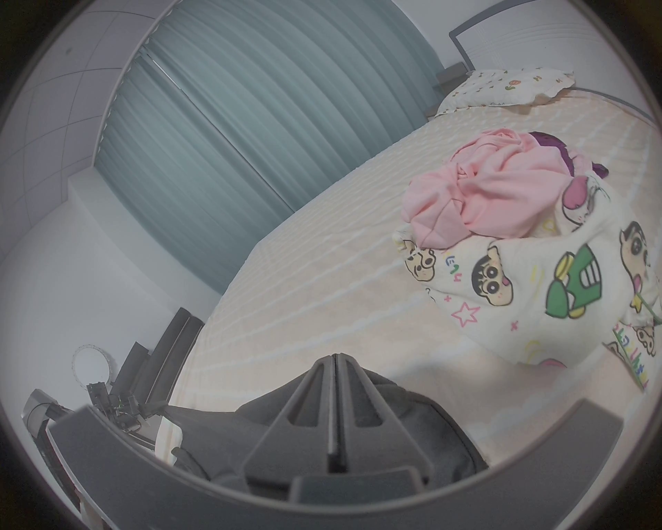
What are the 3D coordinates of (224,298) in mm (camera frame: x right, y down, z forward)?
(-590, 182, 888)

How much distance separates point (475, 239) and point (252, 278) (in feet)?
2.518

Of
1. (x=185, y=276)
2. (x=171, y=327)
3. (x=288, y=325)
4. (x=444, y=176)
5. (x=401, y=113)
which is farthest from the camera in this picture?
(x=185, y=276)

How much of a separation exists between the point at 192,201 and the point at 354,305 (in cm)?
197.9

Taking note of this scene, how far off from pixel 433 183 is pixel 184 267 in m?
2.688

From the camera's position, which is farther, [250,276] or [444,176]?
[250,276]

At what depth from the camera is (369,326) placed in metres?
0.222

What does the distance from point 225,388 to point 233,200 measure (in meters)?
1.595

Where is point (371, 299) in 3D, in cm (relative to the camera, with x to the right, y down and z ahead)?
(5.8, 4.8, 25.1)

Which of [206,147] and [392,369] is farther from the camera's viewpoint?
[206,147]

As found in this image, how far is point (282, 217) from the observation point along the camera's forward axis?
155.1 cm

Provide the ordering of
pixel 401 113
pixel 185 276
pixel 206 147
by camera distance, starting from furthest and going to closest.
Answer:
pixel 185 276
pixel 206 147
pixel 401 113

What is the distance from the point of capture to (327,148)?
3.949 feet

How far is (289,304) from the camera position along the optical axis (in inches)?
15.15

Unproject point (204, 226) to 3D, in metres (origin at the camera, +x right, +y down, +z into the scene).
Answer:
(-1.345, -0.409, 1.628)

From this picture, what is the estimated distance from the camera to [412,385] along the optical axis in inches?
5.57

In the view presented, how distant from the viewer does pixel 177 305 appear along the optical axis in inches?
66.64

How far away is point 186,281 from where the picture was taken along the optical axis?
1.888 m

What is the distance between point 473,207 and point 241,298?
2.429 feet

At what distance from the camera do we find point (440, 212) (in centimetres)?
14.4

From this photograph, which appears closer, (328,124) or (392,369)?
(392,369)

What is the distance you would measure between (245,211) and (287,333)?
1548 millimetres

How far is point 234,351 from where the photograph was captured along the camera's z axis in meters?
0.401
